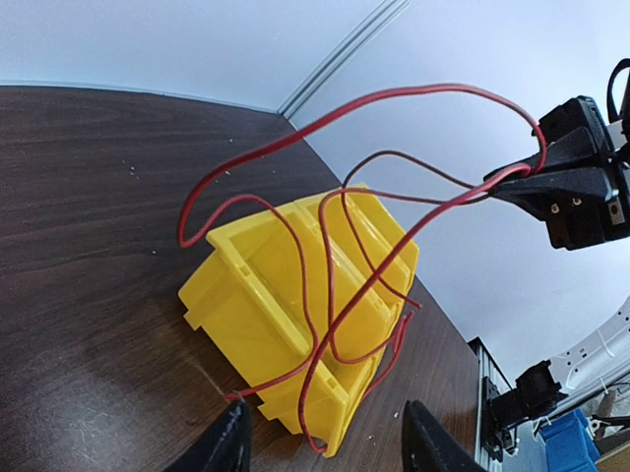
- Is the yellow bin at <243, 294> leftward or rightward of the gripper?
= left
- Would a 20cm advance of the TCP along its approach vector fall short of the yellow bin at <243, 294>? Yes or no?
= No
